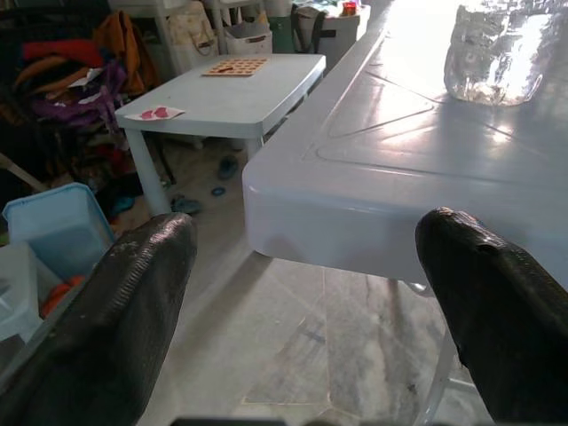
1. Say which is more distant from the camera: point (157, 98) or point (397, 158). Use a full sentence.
Of point (157, 98) and point (397, 158), the one farther from the camera is point (157, 98).
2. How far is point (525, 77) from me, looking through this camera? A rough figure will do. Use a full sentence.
Point (525, 77) is at a depth of 226 millimeters.
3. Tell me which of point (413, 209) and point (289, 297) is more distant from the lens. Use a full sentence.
Between point (413, 209) and point (289, 297), the one lying at greater depth is point (289, 297).
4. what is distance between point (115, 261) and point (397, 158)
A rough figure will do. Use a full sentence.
The direct distance between point (115, 261) and point (397, 158) works out to 149 millimeters.
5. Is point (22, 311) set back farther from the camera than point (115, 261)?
yes
